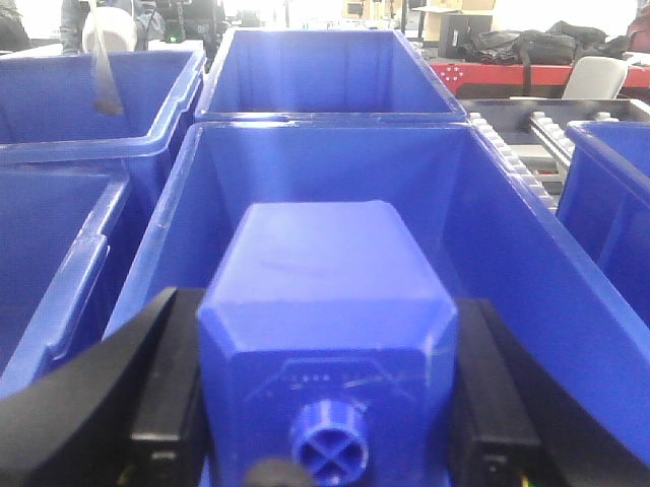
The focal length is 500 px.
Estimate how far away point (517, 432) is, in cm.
7.3
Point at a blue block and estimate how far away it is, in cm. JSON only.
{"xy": [328, 314], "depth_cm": 7.8}
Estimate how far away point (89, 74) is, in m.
0.753
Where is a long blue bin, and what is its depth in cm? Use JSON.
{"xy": [495, 246], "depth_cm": 51.3}
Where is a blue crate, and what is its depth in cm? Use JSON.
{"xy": [48, 91], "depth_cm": 76.3}
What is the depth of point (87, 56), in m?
0.750
